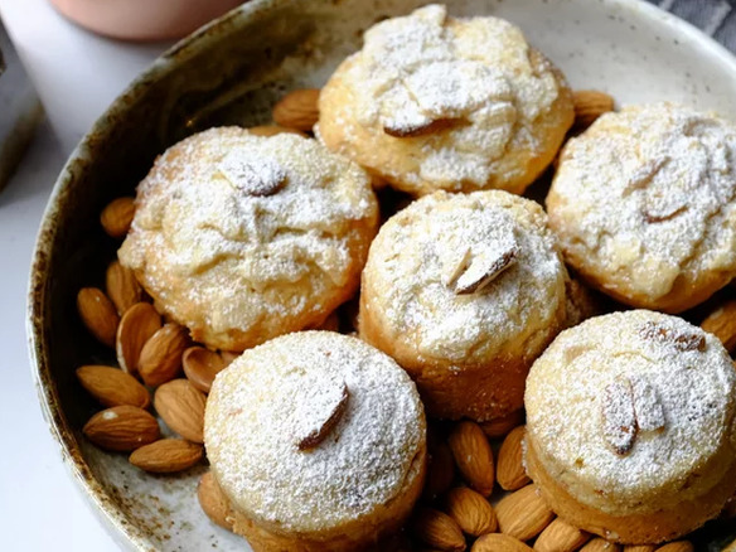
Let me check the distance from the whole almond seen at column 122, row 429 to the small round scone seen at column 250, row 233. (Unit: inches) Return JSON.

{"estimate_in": 2.6}

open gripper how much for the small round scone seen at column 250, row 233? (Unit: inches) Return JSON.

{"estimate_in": 2.9}

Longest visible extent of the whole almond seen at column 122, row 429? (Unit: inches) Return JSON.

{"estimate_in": 0.9}

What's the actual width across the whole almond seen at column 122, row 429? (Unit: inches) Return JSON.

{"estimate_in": 0.5}

